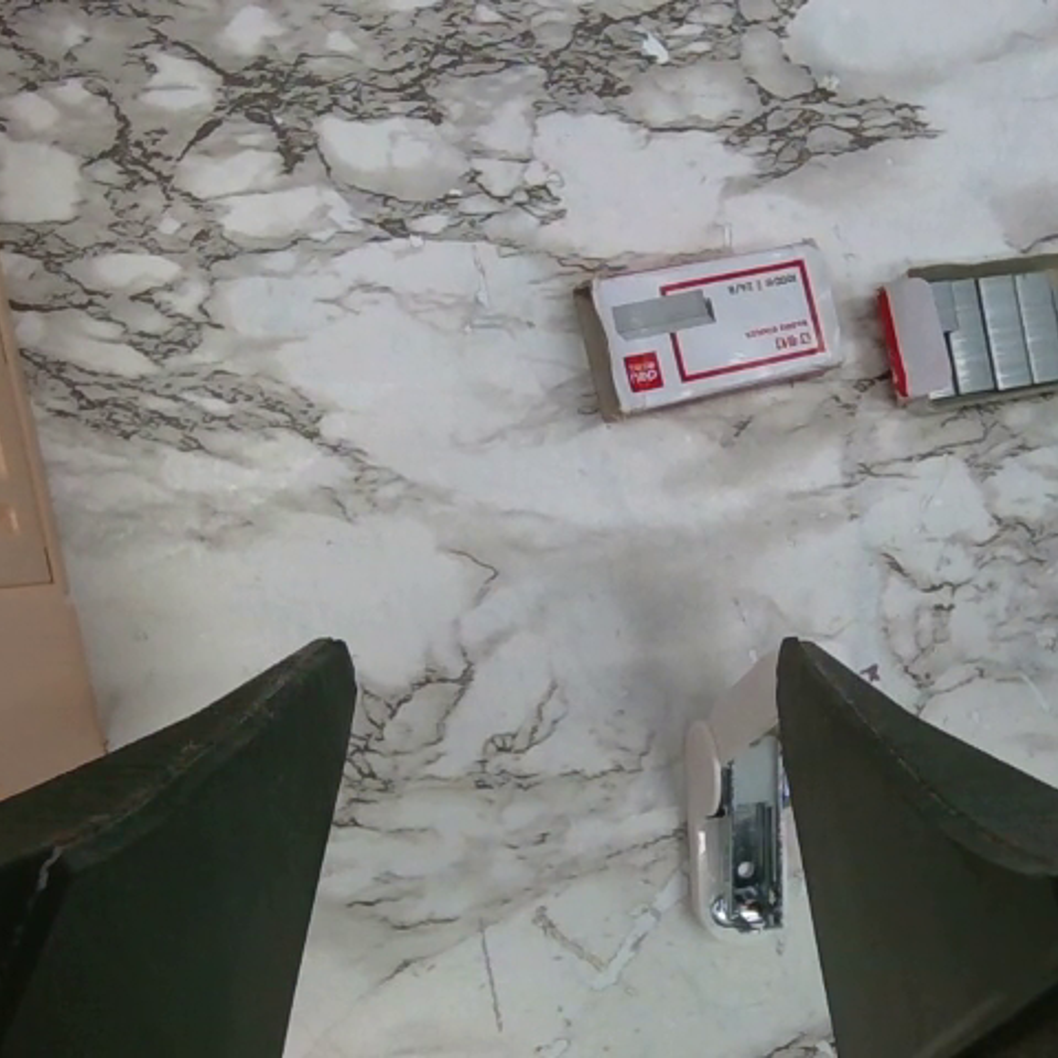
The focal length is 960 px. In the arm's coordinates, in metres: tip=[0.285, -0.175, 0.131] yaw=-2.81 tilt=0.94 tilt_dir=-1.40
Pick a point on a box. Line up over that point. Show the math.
Box: at (699, 329)
Spot straight below the gripper: (486, 631)
Error right in the image ~ 0.056 m
Error up in the image ~ 0.082 m
Image right, in the arm's axes = (cos(yaw), sin(yaw)) = (cos(-2.81), sin(-2.81)) = (-0.946, -0.326)
Image up, in the arm's axes = (-sin(yaw), cos(yaw)) = (0.326, -0.946)
Move = error right * image right + error up * image up = 0.056 * (-0.946, -0.326) + 0.082 * (0.326, -0.946) = (-0.026, -0.096) m
Goal = tip + move = (0.285, -0.175) + (-0.026, -0.096) = (0.259, -0.271) m
Distance to move = sqrt((-0.026)**2 + (-0.096)**2) = 0.099 m
Lined up to begin with (within 0.02 m)? 0.099 >= 0.02, so no
